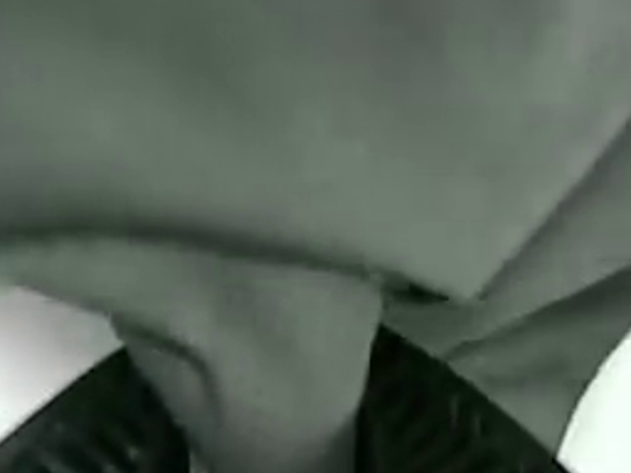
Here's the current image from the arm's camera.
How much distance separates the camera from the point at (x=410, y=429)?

113 mm

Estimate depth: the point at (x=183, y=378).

120 mm

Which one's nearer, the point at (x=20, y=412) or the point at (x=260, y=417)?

The point at (x=260, y=417)

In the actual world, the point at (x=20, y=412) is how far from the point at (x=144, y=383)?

101 mm

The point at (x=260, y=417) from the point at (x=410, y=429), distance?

16 mm

